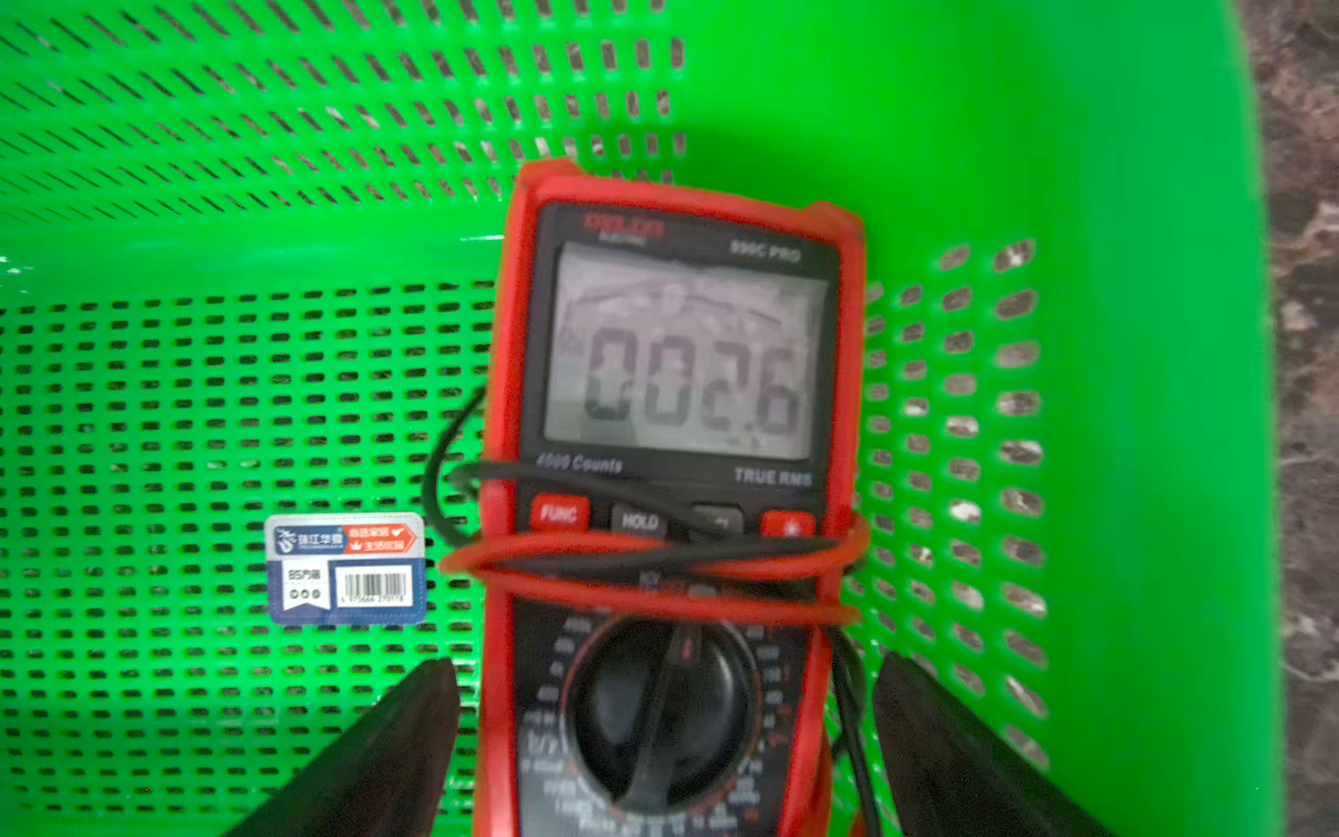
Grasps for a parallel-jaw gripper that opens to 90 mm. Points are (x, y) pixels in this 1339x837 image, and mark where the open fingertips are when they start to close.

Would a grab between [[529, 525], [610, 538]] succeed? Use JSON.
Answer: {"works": false, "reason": "misses"}

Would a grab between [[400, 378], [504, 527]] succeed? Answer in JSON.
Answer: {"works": true}

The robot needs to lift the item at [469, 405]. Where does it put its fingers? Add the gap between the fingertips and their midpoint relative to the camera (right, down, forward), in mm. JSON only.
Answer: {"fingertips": [[416, 437], [496, 447]], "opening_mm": 26, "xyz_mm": [-66, 7, 149]}

